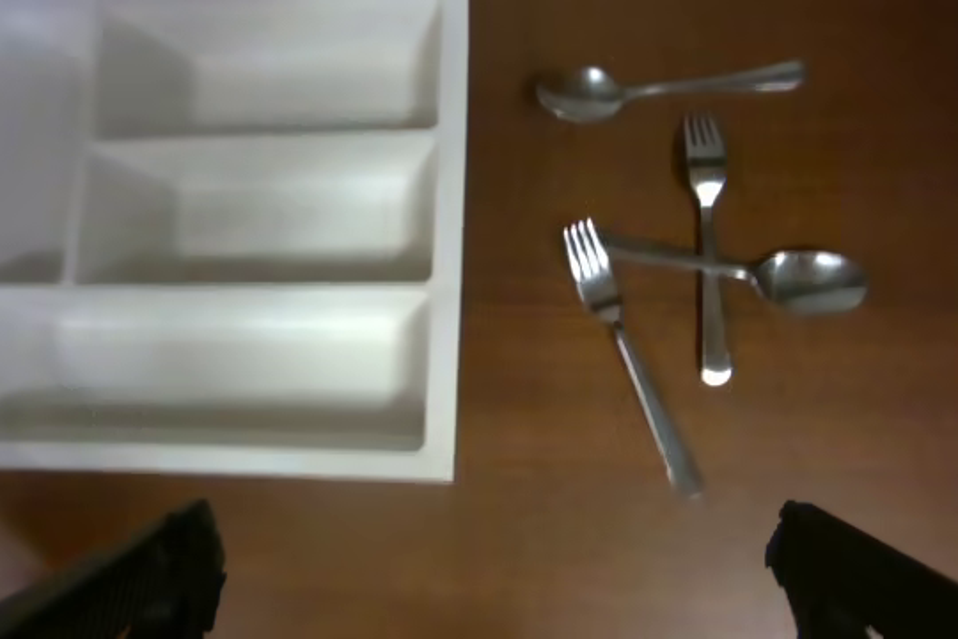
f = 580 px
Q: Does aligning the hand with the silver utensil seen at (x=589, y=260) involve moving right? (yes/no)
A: yes
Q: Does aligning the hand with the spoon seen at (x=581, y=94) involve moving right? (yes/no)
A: yes
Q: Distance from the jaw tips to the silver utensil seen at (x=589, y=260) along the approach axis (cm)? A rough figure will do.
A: ~30 cm
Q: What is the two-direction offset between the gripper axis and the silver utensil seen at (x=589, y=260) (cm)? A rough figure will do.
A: 6 cm right, then 6 cm down
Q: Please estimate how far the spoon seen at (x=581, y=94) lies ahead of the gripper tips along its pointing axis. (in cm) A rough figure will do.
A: ~37 cm
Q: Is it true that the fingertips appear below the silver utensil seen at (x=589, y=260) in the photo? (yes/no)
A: yes
